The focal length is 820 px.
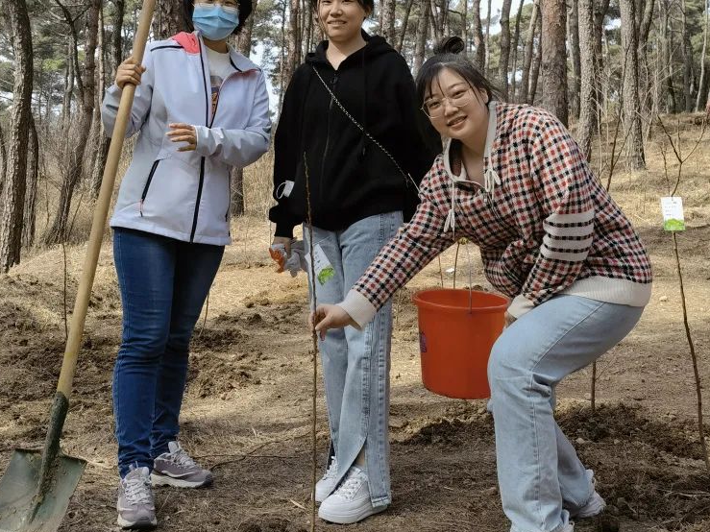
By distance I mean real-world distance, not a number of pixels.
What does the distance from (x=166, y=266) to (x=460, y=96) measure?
42.9 inches

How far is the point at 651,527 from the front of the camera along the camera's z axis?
256 cm

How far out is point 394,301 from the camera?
6585 millimetres

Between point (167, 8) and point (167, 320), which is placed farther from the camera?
point (167, 8)

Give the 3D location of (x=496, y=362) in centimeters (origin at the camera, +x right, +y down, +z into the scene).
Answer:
(38, 26, 223)

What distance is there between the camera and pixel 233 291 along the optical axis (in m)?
7.47

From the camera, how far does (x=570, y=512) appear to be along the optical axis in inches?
103

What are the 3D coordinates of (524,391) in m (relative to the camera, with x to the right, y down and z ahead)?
(0.44, 0.33, 2.19)

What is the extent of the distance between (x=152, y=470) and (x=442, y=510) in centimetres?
99

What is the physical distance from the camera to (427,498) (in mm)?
2860

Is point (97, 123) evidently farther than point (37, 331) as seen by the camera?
Yes

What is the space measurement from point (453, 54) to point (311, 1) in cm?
70

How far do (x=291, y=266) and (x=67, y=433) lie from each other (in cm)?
171

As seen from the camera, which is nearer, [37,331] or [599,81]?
[37,331]

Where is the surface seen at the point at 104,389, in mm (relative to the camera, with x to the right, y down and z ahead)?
(-1444, 712, 4641)

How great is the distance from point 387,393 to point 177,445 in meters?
0.89

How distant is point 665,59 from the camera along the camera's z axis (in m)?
34.3

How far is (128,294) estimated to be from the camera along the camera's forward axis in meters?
2.62

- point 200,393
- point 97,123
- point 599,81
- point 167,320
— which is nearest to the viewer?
point 167,320

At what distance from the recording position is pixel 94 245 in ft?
8.08

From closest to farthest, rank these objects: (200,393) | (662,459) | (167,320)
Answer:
1. (167,320)
2. (662,459)
3. (200,393)

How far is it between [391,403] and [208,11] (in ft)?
7.79

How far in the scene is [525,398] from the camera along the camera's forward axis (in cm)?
219
